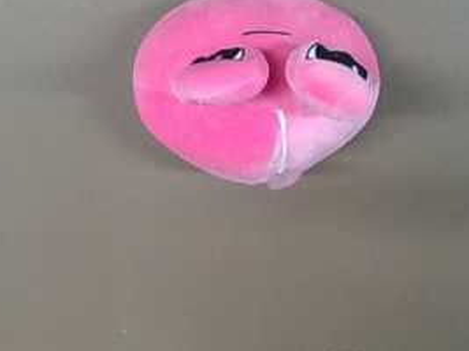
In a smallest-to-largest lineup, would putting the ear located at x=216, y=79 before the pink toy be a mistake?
no
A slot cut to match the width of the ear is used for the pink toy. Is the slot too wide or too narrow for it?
too narrow
